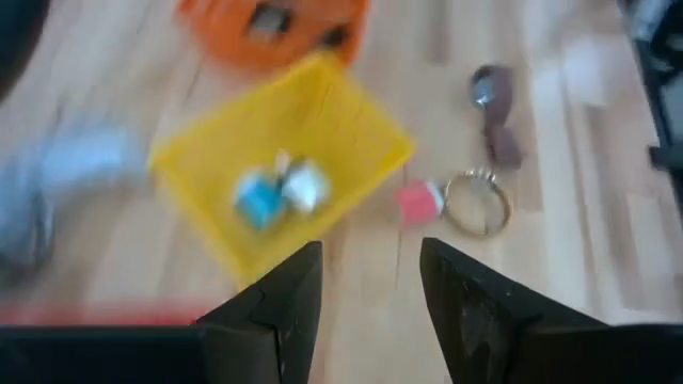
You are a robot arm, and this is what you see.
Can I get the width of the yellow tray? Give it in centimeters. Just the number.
15.3

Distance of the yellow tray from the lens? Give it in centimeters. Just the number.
31.2

